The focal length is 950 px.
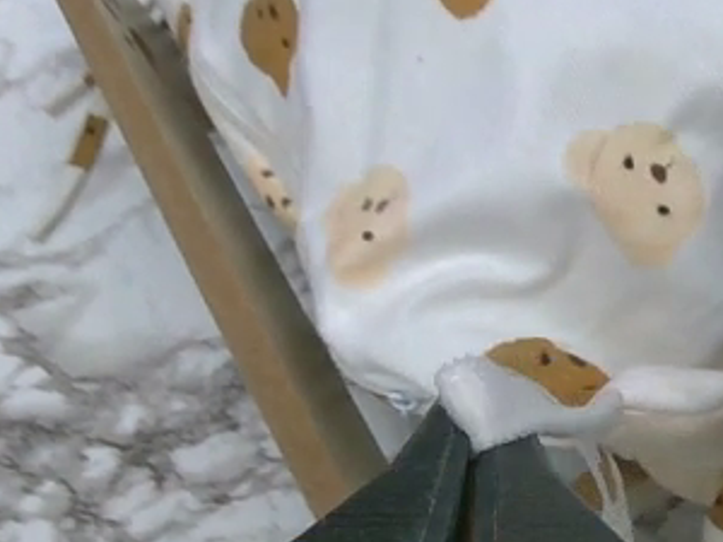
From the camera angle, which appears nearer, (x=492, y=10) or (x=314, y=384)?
(x=492, y=10)

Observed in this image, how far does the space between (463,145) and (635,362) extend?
75mm

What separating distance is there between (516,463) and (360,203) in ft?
0.57

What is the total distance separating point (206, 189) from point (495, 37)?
5.01 inches

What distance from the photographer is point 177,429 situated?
0.46 metres

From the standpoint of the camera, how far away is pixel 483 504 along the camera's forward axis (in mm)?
96

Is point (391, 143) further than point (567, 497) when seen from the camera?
Yes

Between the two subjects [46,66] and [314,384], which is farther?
[46,66]

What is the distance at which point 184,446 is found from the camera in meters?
0.45

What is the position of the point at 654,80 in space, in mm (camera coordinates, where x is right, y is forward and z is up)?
(75, 236, 49)

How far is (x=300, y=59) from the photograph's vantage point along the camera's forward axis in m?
0.29

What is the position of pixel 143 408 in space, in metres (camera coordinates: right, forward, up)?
(-0.101, 0.467, -0.065)

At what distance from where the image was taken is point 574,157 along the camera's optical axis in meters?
0.24

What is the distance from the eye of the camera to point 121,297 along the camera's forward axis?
19.53 inches

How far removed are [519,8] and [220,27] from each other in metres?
0.13

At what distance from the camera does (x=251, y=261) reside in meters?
0.32

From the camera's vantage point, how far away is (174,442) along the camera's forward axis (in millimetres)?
455

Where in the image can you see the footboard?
[191, 220]
